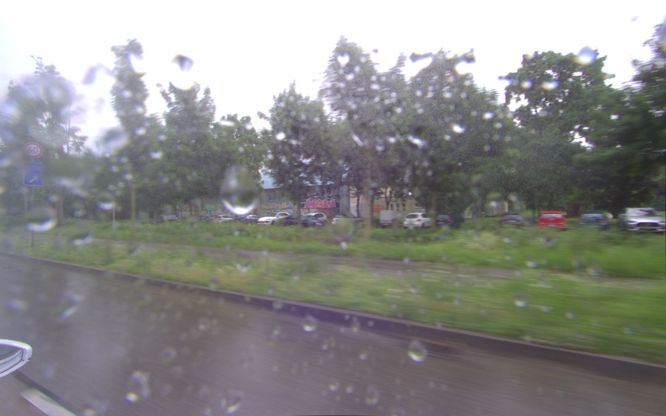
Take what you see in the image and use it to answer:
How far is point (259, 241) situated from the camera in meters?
14.8

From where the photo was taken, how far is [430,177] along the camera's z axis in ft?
55.6

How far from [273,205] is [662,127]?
4390 cm

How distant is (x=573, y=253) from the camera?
28.2ft

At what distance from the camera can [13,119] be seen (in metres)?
15.3

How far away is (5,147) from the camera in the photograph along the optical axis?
1541 centimetres

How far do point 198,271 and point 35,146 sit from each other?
38.0ft

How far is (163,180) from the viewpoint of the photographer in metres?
16.7

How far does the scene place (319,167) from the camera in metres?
22.4

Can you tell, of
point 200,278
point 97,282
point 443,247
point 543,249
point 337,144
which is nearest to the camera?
point 200,278

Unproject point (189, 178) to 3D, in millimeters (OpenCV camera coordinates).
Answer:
(-7491, -1811, 17711)

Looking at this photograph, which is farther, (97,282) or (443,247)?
(443,247)

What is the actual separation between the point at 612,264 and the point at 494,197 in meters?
27.5

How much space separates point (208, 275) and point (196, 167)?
39.1 feet

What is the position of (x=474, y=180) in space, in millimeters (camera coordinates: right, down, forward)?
(11256, -2592, 27151)

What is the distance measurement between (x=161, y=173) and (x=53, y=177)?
13.5 ft

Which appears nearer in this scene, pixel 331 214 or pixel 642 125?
pixel 642 125

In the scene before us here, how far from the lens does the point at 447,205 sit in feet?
111

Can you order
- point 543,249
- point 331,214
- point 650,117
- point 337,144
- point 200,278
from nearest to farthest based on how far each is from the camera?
point 200,278
point 543,249
point 337,144
point 650,117
point 331,214

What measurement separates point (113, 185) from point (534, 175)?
111 feet

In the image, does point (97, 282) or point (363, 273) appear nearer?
point (363, 273)

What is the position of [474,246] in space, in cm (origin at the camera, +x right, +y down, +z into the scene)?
(446, 98, 1077)

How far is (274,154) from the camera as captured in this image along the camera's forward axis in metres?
22.9
